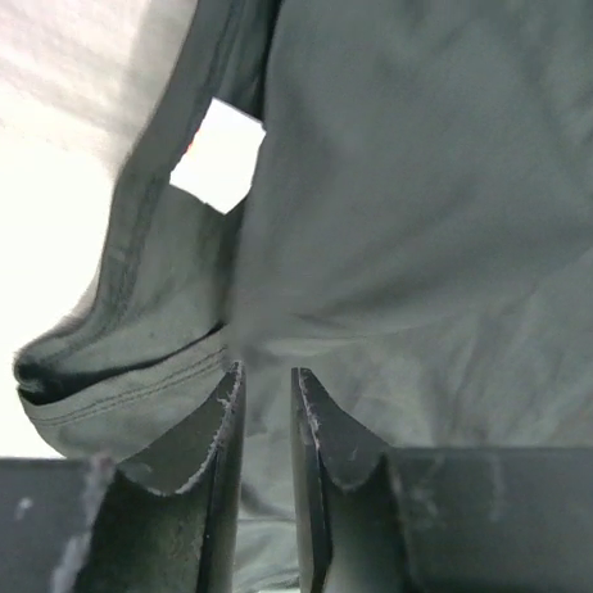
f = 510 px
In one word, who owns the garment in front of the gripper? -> Unknown
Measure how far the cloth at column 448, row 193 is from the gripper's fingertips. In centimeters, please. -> 10.2
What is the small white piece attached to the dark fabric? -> A clothing label
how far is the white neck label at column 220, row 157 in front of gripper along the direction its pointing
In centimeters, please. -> 5.5
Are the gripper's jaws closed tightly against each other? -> No, there is a gap between them.
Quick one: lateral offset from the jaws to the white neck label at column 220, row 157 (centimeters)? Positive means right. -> -1.5
